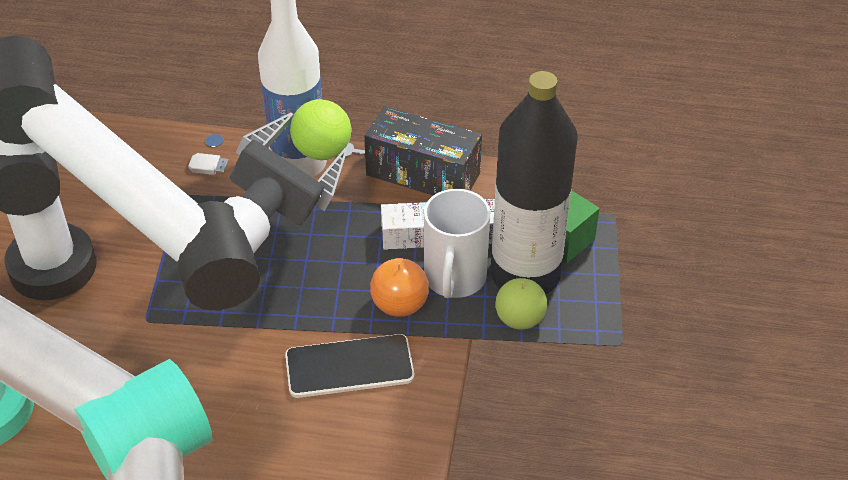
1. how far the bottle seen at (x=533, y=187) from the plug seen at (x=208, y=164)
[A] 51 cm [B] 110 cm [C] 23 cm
[A]
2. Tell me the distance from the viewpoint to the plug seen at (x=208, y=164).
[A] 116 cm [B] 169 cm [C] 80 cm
[B]
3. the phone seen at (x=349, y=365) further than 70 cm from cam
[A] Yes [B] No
[A]
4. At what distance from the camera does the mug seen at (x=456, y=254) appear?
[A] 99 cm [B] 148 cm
[B]
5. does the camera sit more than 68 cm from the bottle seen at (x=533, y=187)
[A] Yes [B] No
[A]
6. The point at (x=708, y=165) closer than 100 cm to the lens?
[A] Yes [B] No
[B]
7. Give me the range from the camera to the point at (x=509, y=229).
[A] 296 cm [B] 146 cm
[B]
